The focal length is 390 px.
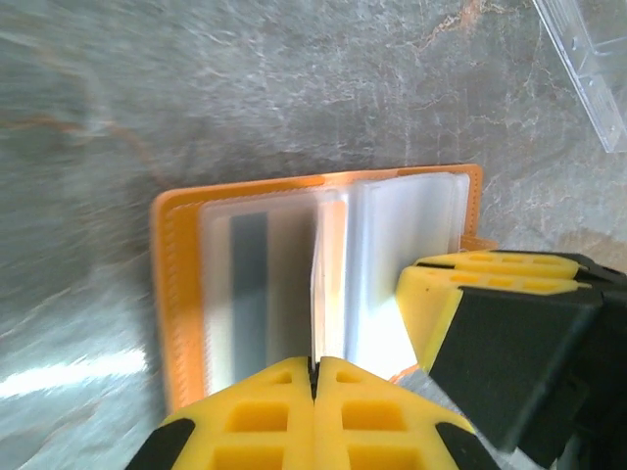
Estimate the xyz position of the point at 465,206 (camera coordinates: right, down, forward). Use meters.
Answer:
(0.076, -0.015, 0.187)

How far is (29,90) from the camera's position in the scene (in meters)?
0.086

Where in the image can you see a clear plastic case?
(588, 69)

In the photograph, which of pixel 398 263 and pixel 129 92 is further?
pixel 398 263

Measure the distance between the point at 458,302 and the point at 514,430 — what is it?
1.75 inches

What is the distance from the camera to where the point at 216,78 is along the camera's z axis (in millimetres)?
109

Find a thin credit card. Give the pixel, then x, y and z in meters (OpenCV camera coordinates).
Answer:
(314,294), at (0.002, 0.021, 0.137)

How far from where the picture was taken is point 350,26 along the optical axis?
0.131 metres

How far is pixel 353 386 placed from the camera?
7.5 centimetres

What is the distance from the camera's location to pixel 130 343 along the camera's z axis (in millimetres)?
113

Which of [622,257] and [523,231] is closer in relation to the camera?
[523,231]

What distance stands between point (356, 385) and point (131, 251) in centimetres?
7.1

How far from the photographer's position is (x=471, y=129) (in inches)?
7.29

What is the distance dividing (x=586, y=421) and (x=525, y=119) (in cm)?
15.9

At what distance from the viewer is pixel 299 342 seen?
144 mm

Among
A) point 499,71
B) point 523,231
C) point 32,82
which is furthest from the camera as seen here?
point 523,231

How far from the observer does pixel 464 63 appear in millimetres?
171

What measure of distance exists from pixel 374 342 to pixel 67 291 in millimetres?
120

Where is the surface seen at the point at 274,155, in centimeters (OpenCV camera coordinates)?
(-1.1, -2.6, 12.6)
